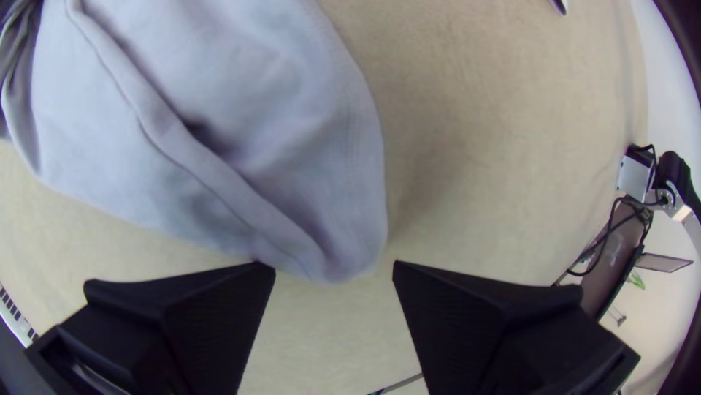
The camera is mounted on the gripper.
<question>How far off is pixel x=344, y=235 from pixel x=347, y=50? Use inches. No need to be exact. Tell me briefly.</question>
<answer>I'd say 3 inches.</answer>
<question>Say the depth of pixel x=512, y=162. Use inches. No need to be exact. Tell me briefly.</question>
<answer>Roughly 5 inches from the viewpoint.</answer>
<question>For this image, determine the depth of pixel x=184, y=85. Use inches. No need to be exact. Tell me briefly.</question>
<answer>Somewhere near 3 inches.</answer>
<question>If I'm looking through this camera, how far away is pixel x=465, y=31? Use inches. No need to be exact. Tell me briefly.</question>
<answer>Close to 3 inches.</answer>
<question>Depth reading at pixel x=344, y=235? Use inches. No need to be exact. Tell me briefly.</question>
<answer>It's about 4 inches away.</answer>
